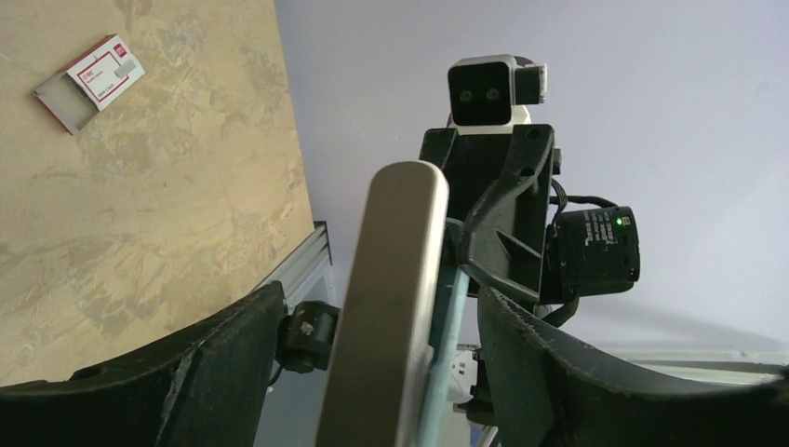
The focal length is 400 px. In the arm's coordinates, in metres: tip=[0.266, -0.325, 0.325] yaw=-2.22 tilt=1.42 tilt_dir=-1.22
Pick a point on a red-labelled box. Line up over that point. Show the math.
Red-labelled box: pixel (89, 83)
Going straight down, the gripper lands: left of the image
Gap right in the image ≈ 0.101 m
Gap up in the image ≈ 0.172 m
Image right, in the arm's axes = (cos(yaw), sin(yaw)) = (cos(-2.22), sin(-2.22)) = (-0.605, -0.797)
Image up, in the arm's axes = (-sin(yaw), cos(yaw)) = (0.797, -0.605)
Move = gap right × image right + gap up × image up = 0.101 × (-0.605, -0.797) + 0.172 × (0.797, -0.605) = (0.076, -0.185) m
Target = tip + move = (0.266, -0.325) + (0.076, -0.185) = (0.342, -0.510) m
Distance to move = √(0.076² + (-0.185)²) = 0.200 m
Lined up already (within 0.02 m)? 0.200 ≥ 0.02, so no
